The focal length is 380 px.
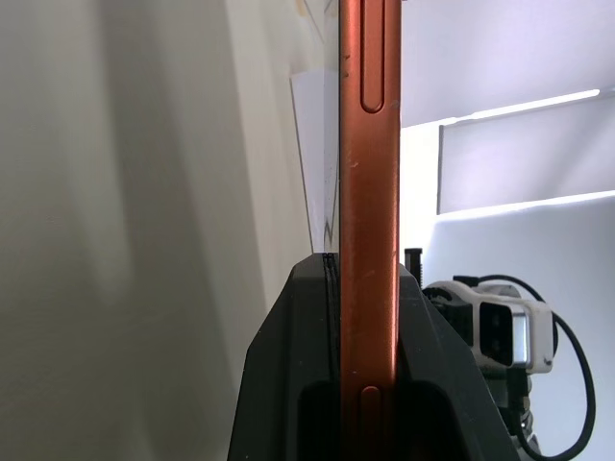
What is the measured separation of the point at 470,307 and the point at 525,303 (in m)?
0.037

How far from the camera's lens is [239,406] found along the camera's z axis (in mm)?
57

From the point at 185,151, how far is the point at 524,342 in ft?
0.781

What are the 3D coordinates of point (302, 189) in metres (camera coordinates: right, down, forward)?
(-0.004, -0.028, 0.251)

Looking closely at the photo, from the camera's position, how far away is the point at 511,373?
25.4cm

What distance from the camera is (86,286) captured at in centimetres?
7.9

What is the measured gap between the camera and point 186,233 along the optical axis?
0.114 meters

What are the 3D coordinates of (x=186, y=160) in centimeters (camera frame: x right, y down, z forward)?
(-3.9, -2.3, 12.1)

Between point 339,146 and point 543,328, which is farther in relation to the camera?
point 543,328

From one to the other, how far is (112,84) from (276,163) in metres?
0.114

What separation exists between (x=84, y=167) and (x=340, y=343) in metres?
0.066

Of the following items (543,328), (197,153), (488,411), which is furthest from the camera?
(543,328)

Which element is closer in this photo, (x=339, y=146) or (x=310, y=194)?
(x=339, y=146)

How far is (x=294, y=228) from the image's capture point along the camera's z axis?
8.86 inches

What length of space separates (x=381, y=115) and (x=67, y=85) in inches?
2.63

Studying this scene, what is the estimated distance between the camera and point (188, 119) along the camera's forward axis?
0.125 m

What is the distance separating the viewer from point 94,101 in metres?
0.086

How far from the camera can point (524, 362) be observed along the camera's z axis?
0.798ft

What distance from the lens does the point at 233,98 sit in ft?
0.522

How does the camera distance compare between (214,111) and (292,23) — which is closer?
(214,111)

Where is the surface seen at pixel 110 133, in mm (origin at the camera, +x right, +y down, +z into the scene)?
(-47, -24, 90)

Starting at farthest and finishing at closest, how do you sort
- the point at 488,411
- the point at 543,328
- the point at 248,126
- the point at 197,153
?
the point at 543,328 → the point at 248,126 → the point at 197,153 → the point at 488,411

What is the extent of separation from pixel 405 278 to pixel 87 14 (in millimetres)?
93
